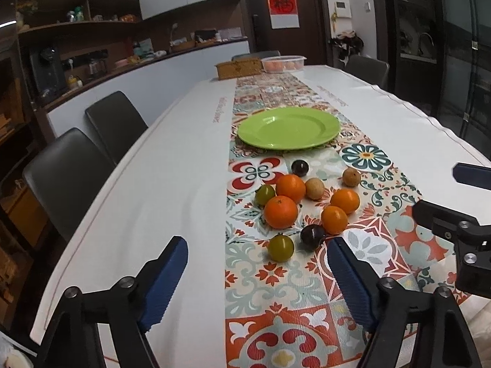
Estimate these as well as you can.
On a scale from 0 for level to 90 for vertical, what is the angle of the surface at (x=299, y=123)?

4 degrees.

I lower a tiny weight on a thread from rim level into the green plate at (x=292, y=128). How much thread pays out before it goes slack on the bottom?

1.6 centimetres.

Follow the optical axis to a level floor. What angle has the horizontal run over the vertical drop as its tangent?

53 degrees.

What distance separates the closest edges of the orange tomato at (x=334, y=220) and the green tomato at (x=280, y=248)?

4.1 centimetres.

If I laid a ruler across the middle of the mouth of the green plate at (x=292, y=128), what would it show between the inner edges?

19.0 centimetres.

